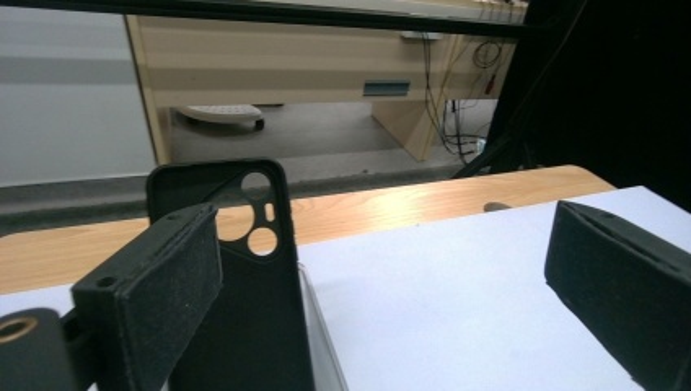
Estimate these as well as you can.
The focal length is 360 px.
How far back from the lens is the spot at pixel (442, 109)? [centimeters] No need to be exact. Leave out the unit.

167

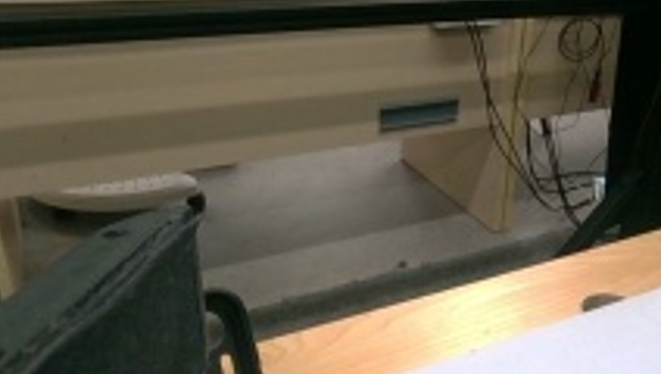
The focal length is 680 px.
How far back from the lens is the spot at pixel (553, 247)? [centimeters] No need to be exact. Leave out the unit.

178

